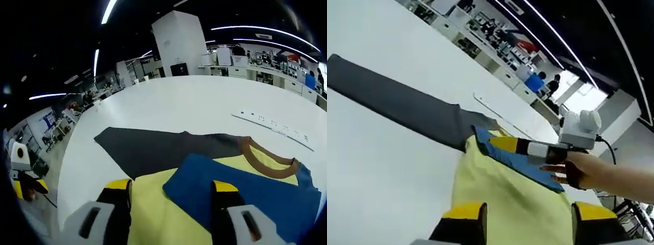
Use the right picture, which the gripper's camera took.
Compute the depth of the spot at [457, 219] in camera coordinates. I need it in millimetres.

87 millimetres.

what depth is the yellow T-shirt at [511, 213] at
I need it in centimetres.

25.4 centimetres.

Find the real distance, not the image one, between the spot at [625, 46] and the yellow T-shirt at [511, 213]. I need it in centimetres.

346.8 centimetres.

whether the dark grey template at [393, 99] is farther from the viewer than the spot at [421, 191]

Yes.

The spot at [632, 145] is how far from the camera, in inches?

149.3 inches.

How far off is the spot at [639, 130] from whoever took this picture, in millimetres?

3805 millimetres.

